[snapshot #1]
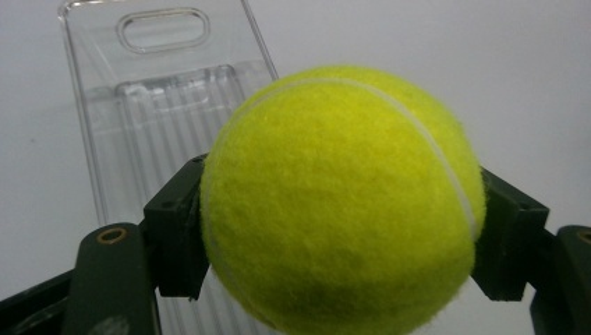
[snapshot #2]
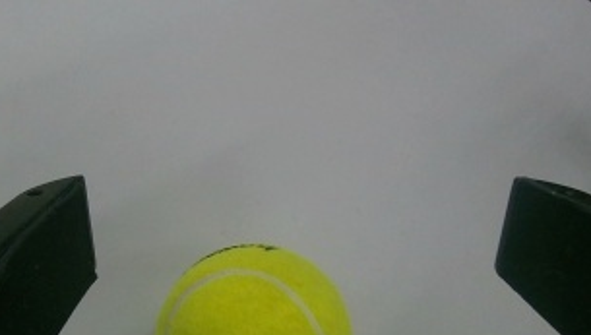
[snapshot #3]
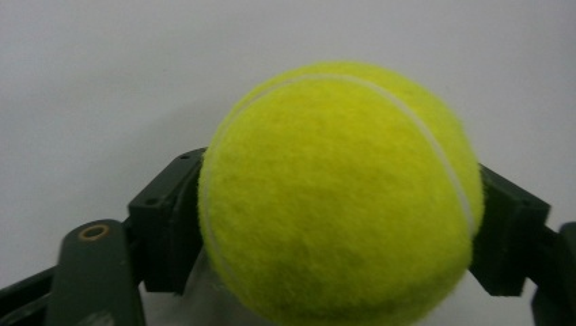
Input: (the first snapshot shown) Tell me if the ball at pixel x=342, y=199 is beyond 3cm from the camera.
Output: yes
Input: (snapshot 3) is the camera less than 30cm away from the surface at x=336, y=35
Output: yes
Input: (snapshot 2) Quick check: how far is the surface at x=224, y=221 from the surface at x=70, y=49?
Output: It's about 12.3cm.
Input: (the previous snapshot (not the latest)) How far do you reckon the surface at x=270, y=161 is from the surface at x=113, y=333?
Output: They're about 11.1cm apart.
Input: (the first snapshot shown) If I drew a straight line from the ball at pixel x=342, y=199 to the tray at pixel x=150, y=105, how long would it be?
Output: Straight line: 21.9cm.
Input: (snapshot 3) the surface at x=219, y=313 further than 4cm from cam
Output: yes
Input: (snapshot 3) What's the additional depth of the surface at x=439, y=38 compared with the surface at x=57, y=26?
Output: Just about 3.5cm.
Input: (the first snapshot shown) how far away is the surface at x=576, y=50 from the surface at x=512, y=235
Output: Just about 42.4cm.
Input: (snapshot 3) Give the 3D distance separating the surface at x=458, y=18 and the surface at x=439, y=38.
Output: Approximately 2.3cm.
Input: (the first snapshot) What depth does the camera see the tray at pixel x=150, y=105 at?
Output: Somewhere near 23.3cm.
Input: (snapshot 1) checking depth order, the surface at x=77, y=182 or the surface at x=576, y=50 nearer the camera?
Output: the surface at x=77, y=182
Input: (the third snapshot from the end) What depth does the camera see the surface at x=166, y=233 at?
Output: It's roughly 7.0cm from the lens.
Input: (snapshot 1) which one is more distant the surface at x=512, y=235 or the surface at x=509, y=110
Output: the surface at x=509, y=110
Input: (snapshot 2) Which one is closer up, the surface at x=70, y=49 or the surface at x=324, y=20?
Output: The surface at x=70, y=49 is nearer the lens.
